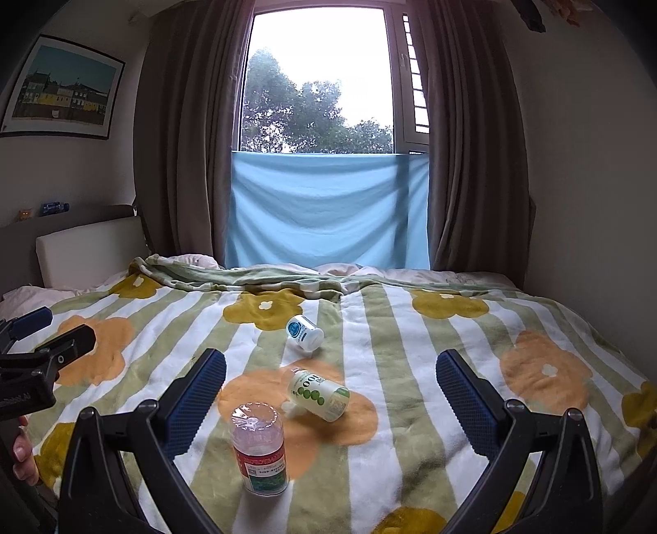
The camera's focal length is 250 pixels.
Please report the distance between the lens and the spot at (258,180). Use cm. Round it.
The spot at (258,180) sits about 121 cm away.

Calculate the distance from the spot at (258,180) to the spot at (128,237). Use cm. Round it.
About 74 cm.

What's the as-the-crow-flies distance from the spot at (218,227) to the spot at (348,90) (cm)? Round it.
Somewhere around 102 cm.

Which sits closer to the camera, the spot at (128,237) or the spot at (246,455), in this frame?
The spot at (246,455) is nearer.

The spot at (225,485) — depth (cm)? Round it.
Depth: 23 cm.

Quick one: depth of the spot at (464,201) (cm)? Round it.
The camera is 101 cm from the spot at (464,201).

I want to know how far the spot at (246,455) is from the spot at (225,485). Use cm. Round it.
10 cm or so.

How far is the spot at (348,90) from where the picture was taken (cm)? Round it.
Estimated at 110 cm.

